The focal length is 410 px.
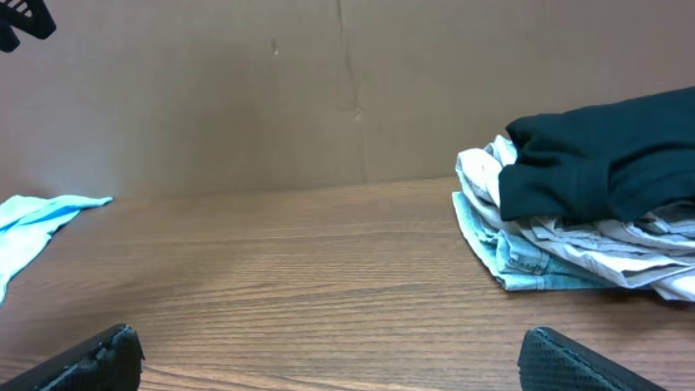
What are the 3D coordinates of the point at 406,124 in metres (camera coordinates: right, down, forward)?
(0.084, -0.103, 0.595)

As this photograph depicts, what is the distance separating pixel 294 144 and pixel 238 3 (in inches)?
8.41

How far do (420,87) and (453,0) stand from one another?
0.113 meters

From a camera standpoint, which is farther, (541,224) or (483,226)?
(483,226)

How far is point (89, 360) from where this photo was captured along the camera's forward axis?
7.3 cm

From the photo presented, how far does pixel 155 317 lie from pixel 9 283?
0.953ft

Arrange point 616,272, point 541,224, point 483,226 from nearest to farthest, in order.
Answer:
point 616,272 → point 541,224 → point 483,226

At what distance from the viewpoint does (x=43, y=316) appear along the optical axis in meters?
0.455

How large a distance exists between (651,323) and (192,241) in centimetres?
51.9

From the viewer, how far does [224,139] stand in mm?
656

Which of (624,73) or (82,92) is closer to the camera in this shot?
(624,73)

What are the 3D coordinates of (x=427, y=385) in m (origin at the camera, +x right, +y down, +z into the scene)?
(0.059, 0.140, 0.300)

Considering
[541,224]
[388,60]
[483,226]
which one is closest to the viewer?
[541,224]

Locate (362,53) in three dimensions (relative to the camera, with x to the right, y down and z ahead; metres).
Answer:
(0.020, -0.193, 0.553)

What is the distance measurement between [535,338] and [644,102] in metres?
0.439

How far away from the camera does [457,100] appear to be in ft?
1.859

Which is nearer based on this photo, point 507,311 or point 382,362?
point 382,362

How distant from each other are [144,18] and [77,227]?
0.378 meters

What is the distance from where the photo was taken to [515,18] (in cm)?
50.6

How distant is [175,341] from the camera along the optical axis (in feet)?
1.257

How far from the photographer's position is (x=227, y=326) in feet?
1.289

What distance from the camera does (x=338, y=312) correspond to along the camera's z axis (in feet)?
1.267

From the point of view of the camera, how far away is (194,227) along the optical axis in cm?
60.9
